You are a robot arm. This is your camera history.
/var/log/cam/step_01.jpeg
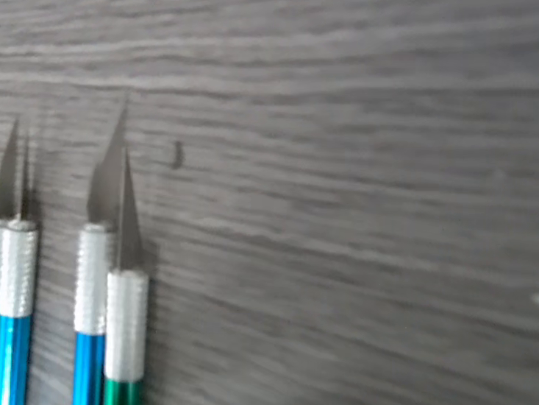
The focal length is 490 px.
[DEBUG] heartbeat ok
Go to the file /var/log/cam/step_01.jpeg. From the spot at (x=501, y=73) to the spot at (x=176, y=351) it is 6.6 centimeters.
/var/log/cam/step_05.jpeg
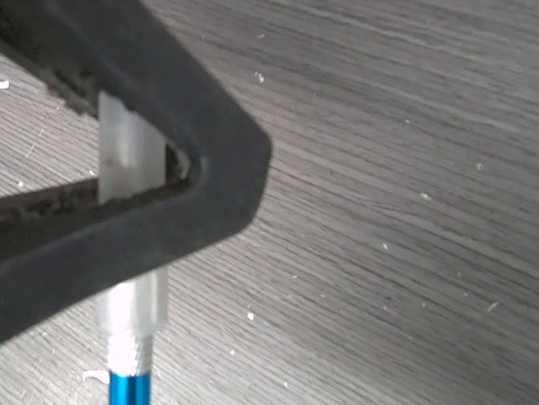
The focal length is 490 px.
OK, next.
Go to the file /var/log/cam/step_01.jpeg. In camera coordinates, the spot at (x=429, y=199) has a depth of 7.8 centimeters.
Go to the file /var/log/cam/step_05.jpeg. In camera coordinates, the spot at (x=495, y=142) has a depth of 18.2 centimeters.
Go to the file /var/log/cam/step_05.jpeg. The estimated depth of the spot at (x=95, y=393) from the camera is 18.9 centimeters.
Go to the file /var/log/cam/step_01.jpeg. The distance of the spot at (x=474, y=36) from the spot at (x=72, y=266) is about 8.3 centimeters.
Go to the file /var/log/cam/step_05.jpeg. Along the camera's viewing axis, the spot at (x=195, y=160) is 6.8 centimeters out.
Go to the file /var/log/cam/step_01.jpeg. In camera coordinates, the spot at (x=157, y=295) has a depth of 9.6 centimeters.
